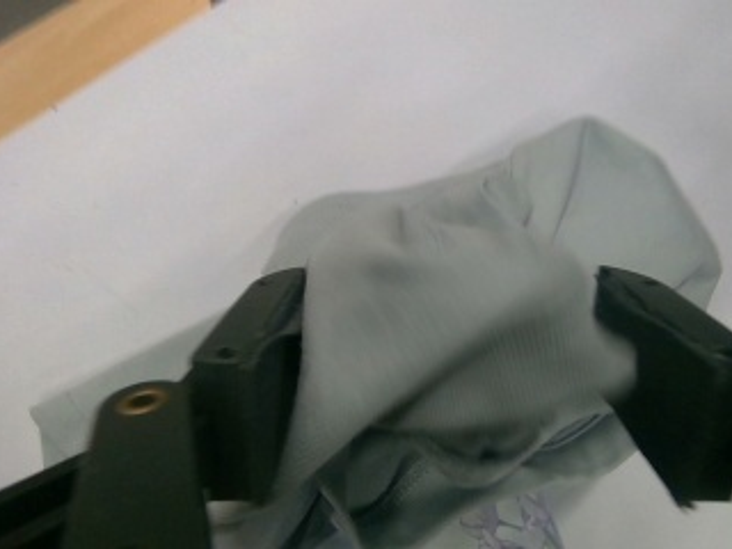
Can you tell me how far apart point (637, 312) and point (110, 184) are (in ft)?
0.93

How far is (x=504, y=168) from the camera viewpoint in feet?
0.77

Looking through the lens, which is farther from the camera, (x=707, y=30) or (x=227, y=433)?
(x=707, y=30)

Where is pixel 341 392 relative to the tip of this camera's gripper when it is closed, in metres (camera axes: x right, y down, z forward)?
(-0.021, 0.013, -0.027)

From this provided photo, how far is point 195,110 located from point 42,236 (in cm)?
10.8

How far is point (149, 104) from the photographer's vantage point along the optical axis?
11.97 inches

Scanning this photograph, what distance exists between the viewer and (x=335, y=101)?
297 millimetres

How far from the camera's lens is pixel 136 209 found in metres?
0.28

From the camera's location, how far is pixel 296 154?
0.938 feet

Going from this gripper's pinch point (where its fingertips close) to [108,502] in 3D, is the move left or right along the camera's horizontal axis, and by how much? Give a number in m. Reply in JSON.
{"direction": "left", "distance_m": 0.044}

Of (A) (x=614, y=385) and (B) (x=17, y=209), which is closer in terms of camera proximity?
(A) (x=614, y=385)

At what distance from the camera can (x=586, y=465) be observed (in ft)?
0.68

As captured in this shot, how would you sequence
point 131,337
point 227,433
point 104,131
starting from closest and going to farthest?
point 227,433
point 131,337
point 104,131

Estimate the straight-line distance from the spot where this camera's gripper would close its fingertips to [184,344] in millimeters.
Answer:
176

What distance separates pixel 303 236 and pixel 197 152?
8.5 cm

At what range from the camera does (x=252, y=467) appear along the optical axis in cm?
7.2

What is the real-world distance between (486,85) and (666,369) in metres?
0.26

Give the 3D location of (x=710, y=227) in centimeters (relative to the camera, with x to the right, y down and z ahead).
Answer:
(18.5, -2.5, 25.3)

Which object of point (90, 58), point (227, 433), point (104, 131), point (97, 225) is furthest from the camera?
point (90, 58)

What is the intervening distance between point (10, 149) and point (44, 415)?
0.16 metres

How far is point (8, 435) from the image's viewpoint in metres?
0.24

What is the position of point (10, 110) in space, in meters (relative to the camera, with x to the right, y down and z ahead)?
(-0.227, -0.105, 0.331)

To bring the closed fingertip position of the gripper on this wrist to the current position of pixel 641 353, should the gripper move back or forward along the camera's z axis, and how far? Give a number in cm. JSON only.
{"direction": "back", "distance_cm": 3.2}

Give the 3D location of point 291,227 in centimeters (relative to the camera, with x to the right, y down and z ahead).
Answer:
(-3.9, -2.5, 26.8)

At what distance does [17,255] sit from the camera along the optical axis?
274 millimetres

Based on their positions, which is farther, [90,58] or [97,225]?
[90,58]

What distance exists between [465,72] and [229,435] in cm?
28.3
